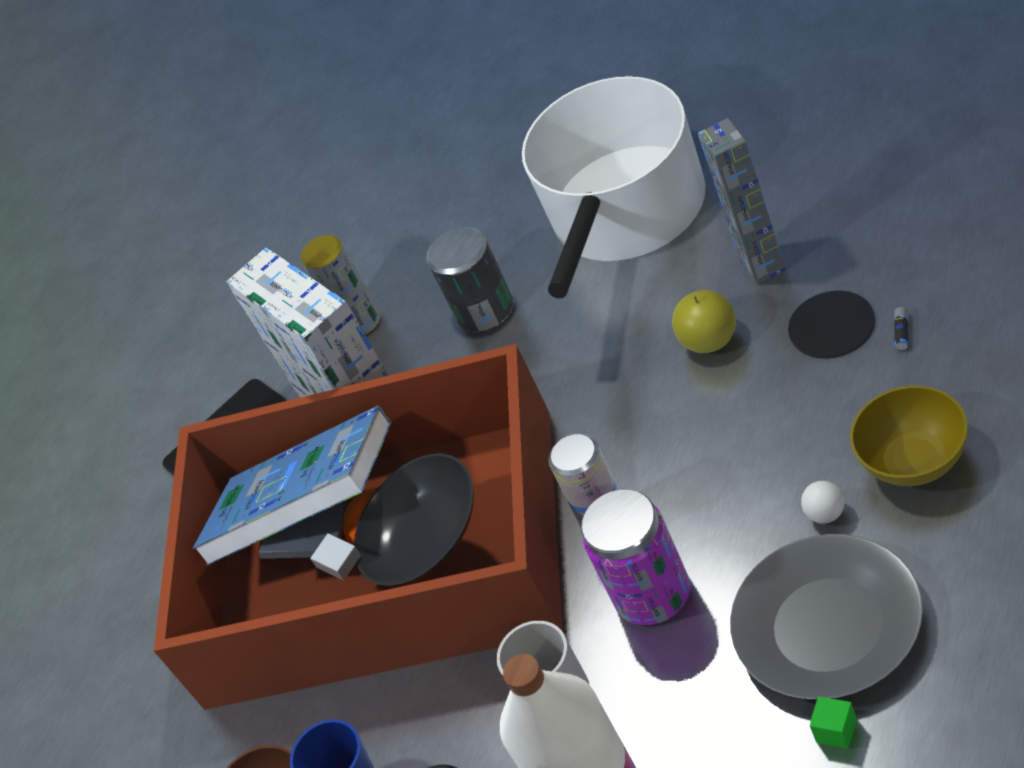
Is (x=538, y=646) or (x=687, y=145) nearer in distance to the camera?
(x=538, y=646)

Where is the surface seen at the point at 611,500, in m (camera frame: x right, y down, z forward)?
(0.097, 0.114, 1.793)

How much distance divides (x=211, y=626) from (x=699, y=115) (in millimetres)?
883

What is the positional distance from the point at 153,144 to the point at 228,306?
1.326ft

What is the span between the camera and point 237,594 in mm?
2044

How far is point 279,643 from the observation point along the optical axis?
1.870m

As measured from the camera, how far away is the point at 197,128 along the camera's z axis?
8.667 ft

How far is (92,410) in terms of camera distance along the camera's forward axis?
7.624 ft

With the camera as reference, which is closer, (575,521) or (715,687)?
(715,687)

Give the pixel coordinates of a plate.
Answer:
(826, 616)

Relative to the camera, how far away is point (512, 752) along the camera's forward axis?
4.992ft

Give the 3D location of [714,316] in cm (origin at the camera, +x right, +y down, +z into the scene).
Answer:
(22.1, -7.4, 200.9)

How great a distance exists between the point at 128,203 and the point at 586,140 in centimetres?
69.6

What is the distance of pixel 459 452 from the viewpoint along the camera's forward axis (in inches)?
81.66

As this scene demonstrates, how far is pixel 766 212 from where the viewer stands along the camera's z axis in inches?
79.85

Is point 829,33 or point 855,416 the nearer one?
point 855,416

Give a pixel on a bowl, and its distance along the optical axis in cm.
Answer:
[909,435], 188.8 cm

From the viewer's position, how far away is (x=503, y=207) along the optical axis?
7.616 feet

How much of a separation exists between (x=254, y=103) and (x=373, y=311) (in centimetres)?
54.4
